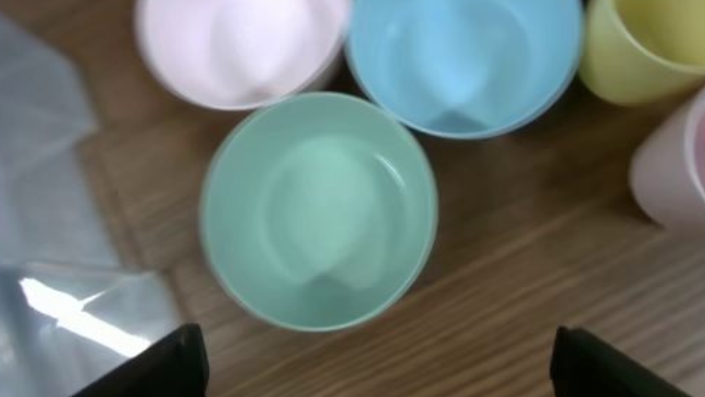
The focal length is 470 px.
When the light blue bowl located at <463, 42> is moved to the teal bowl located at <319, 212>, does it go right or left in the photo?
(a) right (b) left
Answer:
(b)
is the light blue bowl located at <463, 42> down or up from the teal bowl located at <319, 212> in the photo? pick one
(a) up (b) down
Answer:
(a)
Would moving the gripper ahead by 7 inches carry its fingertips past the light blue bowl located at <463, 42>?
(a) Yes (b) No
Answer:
(b)
